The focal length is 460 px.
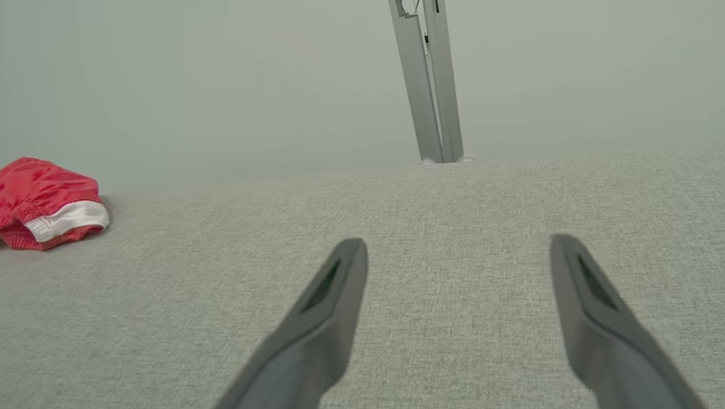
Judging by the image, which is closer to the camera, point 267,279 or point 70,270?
point 267,279

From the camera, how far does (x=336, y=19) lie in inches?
27.63

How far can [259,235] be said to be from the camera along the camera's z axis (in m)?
0.39

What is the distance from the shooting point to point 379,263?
0.31m

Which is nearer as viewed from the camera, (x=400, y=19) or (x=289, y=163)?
(x=400, y=19)

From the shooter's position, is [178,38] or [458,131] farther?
[178,38]

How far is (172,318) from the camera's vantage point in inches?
12.66

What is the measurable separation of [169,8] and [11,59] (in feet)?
1.19

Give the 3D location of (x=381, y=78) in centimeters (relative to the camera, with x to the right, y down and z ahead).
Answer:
(3.1, -19.6, 72.7)

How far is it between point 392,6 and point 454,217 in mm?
438

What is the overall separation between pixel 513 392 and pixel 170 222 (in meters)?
0.36

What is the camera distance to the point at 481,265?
286 mm

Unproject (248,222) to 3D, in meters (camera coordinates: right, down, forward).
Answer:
(-0.096, 0.016, 0.418)

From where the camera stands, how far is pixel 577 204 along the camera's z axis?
323 millimetres

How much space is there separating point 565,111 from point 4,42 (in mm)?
979

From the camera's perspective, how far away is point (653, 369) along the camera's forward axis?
2.55 inches

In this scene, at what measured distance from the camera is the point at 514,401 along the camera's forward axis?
201 mm

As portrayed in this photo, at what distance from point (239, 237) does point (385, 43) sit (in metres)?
0.42

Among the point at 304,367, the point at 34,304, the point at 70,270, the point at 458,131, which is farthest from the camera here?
the point at 458,131

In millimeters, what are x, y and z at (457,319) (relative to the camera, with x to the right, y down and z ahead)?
(53, 65, 251)

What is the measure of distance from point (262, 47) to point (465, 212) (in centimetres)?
53.8

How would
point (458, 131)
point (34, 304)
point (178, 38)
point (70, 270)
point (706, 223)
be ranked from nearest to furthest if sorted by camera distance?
point (706, 223) → point (34, 304) → point (70, 270) → point (458, 131) → point (178, 38)

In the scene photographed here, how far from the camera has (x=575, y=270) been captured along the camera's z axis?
0.09 m
